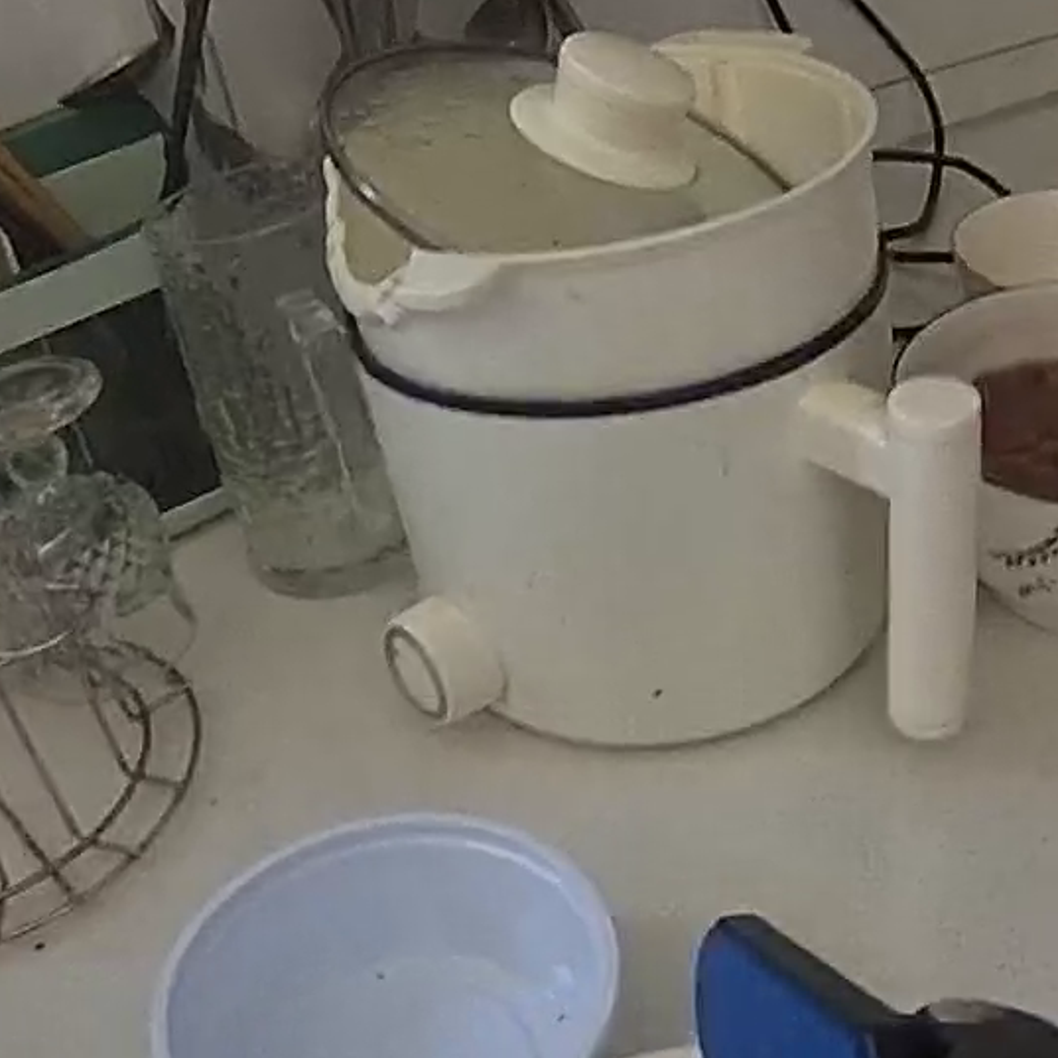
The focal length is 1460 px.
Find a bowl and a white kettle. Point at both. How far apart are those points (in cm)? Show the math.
Bowl: at (381, 993), depth ≈ 39.6 cm
White kettle: at (609, 274), depth ≈ 34.9 cm
Difference in the image plane ≈ 19.9 cm
Depth difference = 39.6 − 34.9 = 4.7 cm
Total distance = √(difference in the image plane² + depth difference²) = √(19.9² + 4.7²) = 20.4 cm
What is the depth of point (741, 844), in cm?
40.7
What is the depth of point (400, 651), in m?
0.46
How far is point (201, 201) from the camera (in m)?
0.54
